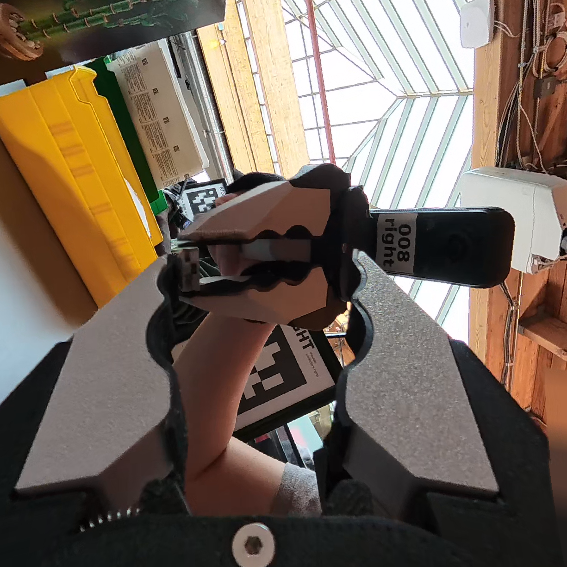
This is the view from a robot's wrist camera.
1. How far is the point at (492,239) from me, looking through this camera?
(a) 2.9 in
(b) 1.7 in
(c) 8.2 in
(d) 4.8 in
c
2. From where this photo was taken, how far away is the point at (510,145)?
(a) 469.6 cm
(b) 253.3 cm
b
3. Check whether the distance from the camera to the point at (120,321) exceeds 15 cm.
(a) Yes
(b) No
b
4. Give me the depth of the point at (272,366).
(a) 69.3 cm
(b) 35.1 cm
a
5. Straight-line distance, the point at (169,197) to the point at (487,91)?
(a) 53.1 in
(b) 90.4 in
b
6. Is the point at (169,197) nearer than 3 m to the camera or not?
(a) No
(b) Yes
b
